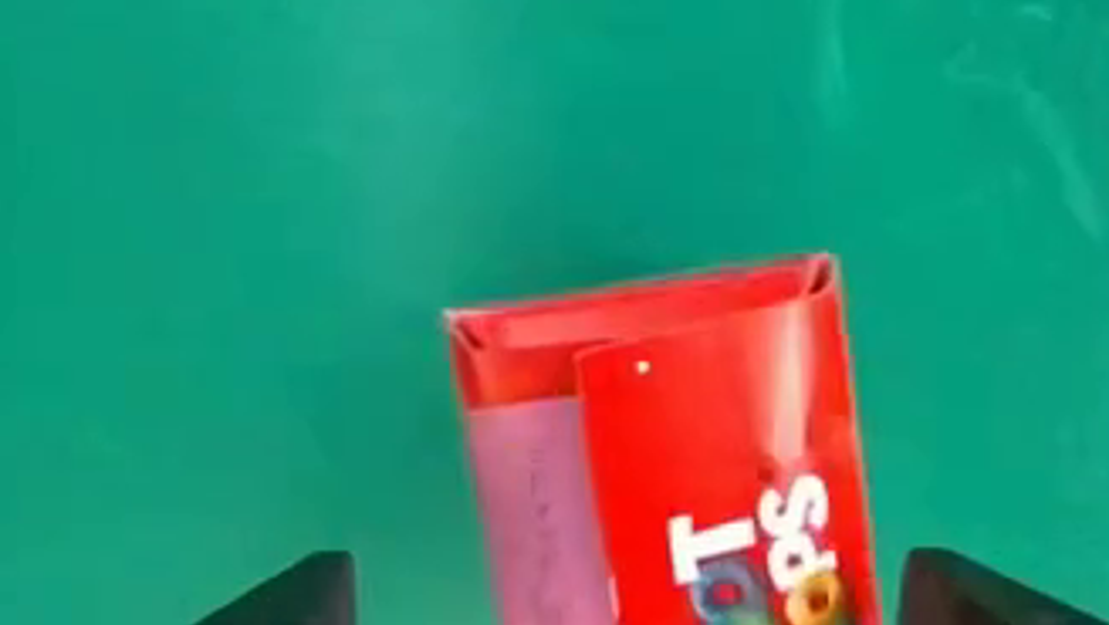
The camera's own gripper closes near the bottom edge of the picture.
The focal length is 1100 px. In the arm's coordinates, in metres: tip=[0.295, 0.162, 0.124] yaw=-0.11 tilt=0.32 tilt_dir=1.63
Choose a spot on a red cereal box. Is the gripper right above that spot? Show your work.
Red cereal box: pixel (661, 407)
Spot straight below the gripper: (659, 602)
Error right in the image ≈ 0.000 m
Error up in the image ≈ 0.020 m
Image right, in the arm's axes = (cos(yaw), sin(yaw)) = (cos(-0.11), sin(-0.11)) = (0.994, -0.110)
Image up, in the arm's axes = (-sin(yaw), cos(yaw)) = (0.110, 0.994)
Move = error right × image right + error up × image up = 0.000 × (0.994, -0.110) + 0.020 × (0.110, 0.994) = (0.002, 0.020) m
Goal = tip + move = (0.295, 0.162) + (0.002, 0.020) = (0.297, 0.182) m
Distance to move = √(0.002² + 0.020²) = 0.02010 m
Lined up (within 0.02 m)? 0.02010 ≥ 0.02, so no
